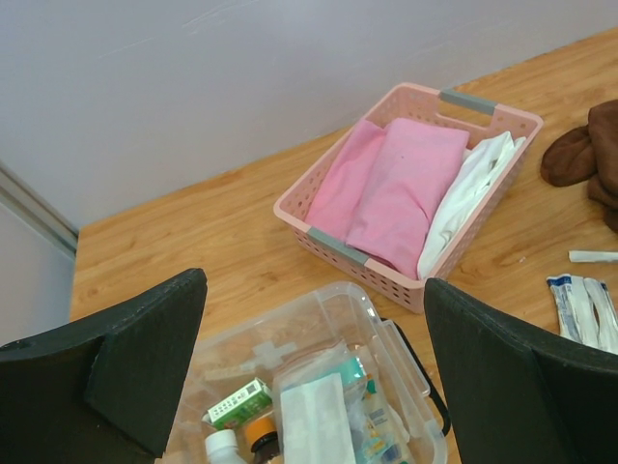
Prompt: I need to line up with the white bottle located at (222, 445). How far sideways? I need it in m. Reply in plain English.
Response: 0.085 meters to the left to line up with the white bottle located at (222, 445).

Prompt: Could you tell me how far to the left or right the brown bottle located at (261, 432) is from the fingers? I need it in m. Reply in plain English.
Response: My estimate is 0.050 meters to the left.

